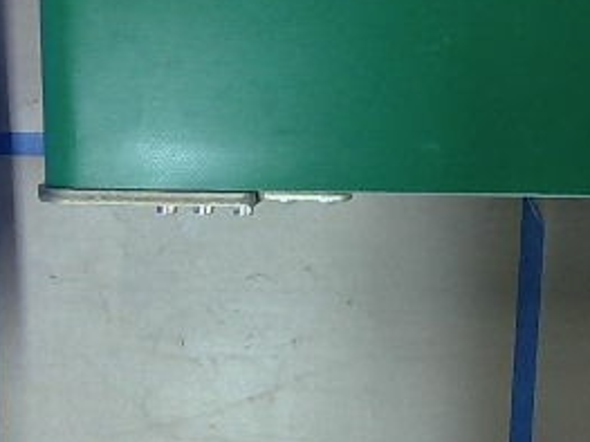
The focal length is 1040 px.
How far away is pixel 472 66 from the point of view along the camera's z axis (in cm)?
36.4

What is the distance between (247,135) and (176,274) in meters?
0.11

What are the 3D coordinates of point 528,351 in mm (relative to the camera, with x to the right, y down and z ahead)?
(101, 57, 447)

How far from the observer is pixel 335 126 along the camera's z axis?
37.2 cm

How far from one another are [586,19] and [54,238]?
0.24 metres

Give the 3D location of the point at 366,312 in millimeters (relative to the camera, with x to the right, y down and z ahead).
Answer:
(31, 40, 453)

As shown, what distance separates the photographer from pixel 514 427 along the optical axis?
454 millimetres

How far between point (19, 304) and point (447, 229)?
0.623ft

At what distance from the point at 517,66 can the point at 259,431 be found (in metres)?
0.20

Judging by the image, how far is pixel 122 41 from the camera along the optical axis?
1.234ft

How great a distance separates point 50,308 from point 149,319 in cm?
4.3

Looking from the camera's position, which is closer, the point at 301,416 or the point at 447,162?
the point at 447,162

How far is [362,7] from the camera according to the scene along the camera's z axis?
36.5 centimetres

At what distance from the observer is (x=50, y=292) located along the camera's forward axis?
0.47 m

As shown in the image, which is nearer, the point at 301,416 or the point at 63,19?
the point at 63,19

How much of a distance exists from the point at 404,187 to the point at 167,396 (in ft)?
0.54

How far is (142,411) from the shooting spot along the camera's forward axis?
1.547 feet

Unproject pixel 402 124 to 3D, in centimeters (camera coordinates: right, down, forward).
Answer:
(3.8, -3.4, 36.9)

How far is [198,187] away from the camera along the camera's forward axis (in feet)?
1.25

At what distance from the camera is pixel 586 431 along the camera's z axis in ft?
1.48

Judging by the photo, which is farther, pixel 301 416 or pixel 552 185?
pixel 301 416
